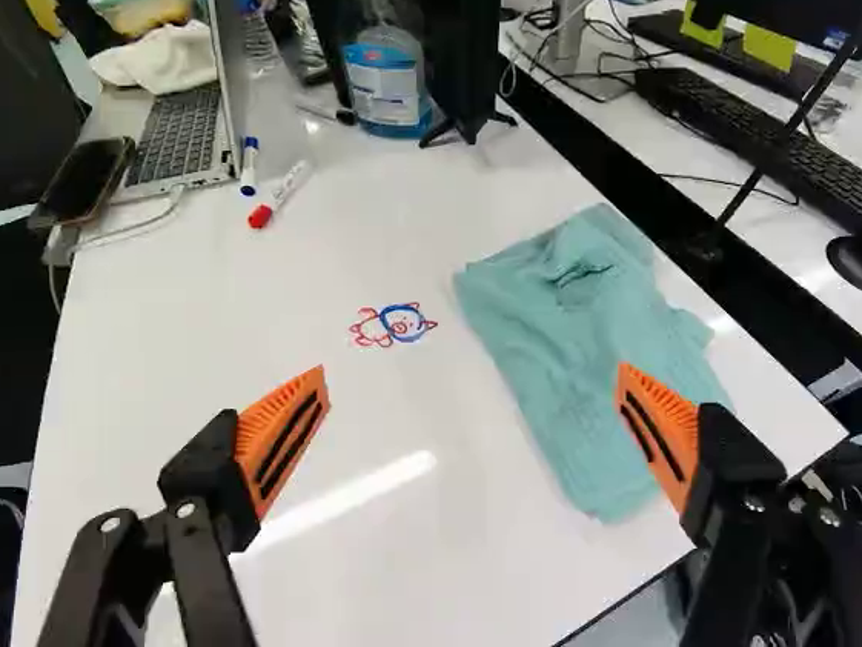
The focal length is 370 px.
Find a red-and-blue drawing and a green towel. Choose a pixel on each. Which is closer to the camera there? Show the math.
Red-and-blue drawing: at (392, 326), depth: about 35.1 cm
Green towel: at (581, 355), depth: about 30.9 cm
Depths: 30.9 < 35.1
Answer: green towel
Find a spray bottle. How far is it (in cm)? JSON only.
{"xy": [384, 80], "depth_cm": 47.8}
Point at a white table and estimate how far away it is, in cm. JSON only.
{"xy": [168, 372], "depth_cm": 32.2}
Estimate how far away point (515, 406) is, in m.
0.304
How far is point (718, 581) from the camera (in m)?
0.084
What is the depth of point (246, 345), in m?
0.339
